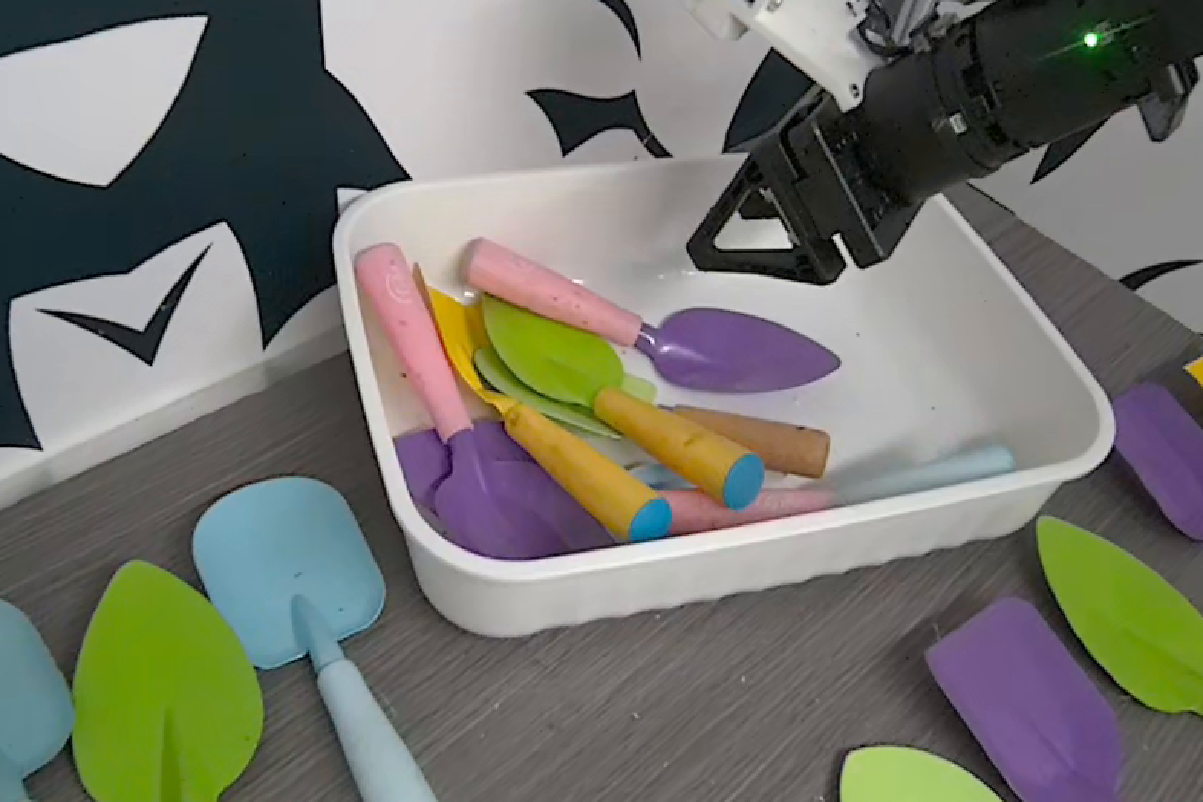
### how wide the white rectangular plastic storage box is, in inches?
Approximately 13.8 inches

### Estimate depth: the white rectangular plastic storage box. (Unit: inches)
Approximately 22.8 inches

